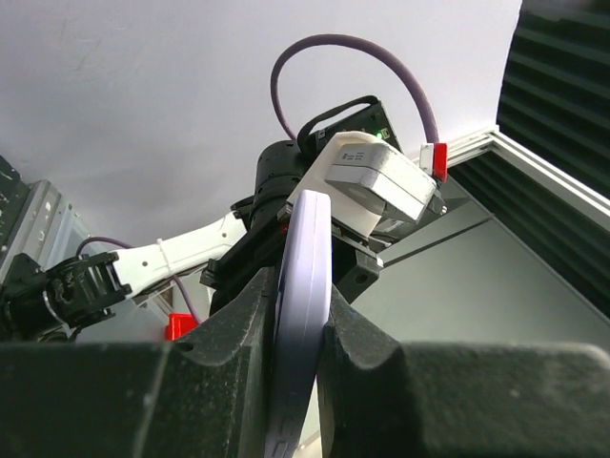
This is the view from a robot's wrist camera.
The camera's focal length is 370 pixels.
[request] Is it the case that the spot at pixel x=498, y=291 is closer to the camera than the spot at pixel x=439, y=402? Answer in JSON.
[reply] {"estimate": false}
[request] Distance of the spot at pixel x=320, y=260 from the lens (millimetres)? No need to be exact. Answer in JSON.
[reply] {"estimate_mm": 104}
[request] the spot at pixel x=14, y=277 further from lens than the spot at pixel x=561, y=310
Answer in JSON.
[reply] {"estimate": false}
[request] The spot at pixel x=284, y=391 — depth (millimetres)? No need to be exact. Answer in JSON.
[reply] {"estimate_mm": 97}
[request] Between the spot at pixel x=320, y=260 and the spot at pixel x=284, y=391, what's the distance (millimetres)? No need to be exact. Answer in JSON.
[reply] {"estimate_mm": 36}
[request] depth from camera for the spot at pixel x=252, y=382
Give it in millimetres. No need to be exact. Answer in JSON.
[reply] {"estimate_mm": 64}
